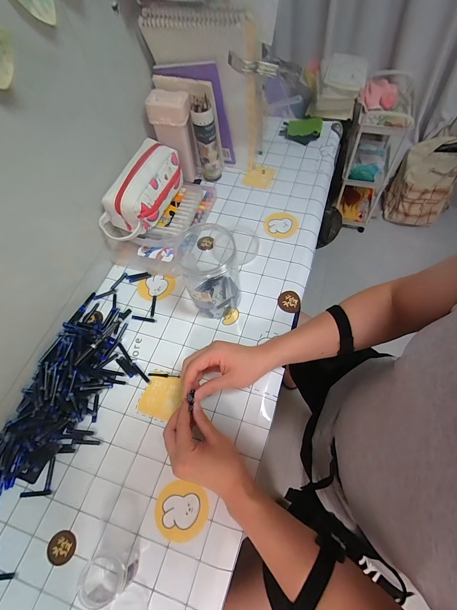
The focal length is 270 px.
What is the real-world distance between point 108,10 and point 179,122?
17.7 centimetres

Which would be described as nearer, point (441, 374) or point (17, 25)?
point (441, 374)

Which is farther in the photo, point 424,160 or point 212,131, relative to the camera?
point 424,160

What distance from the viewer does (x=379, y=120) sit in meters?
1.218

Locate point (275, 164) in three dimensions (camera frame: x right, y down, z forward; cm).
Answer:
(13.3, -37.7, 77.2)

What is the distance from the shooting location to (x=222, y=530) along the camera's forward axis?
36.1 centimetres

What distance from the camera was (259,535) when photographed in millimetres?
308

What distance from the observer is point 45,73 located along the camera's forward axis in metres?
0.432

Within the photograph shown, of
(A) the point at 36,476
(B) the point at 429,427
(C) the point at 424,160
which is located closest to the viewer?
(B) the point at 429,427

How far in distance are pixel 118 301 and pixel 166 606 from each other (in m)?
0.494

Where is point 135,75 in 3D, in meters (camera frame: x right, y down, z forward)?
(-0.180, -0.448, 0.594)

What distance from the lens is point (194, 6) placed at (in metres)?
0.534

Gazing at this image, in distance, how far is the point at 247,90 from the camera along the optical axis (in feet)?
2.027

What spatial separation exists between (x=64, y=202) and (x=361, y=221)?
5.083 ft

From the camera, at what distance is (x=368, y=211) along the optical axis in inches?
65.30

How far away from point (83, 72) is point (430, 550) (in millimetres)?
771

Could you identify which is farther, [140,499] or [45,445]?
[45,445]

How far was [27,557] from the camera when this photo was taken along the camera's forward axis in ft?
1.231

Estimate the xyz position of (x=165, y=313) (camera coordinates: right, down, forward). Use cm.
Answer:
(-12.5, 2.2, 55.8)

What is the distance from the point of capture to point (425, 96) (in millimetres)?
1492

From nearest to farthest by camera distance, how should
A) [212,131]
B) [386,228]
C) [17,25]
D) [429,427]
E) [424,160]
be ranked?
[429,427] → [17,25] → [212,131] → [424,160] → [386,228]

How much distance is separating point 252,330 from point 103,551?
0.401m

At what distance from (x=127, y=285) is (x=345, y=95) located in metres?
1.270
